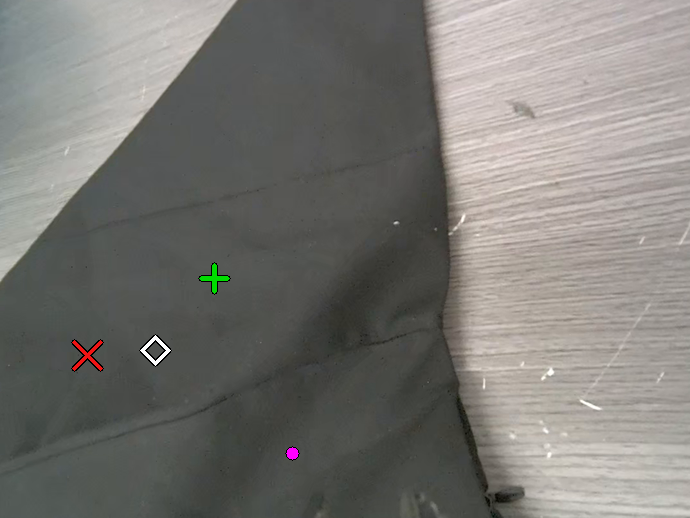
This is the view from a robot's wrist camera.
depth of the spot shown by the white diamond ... 23.9 cm
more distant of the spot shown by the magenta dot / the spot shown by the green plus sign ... the spot shown by the green plus sign
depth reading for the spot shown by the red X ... 26.1 cm
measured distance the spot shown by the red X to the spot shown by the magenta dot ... 14.6 cm
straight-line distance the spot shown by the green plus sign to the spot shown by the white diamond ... 4.8 cm
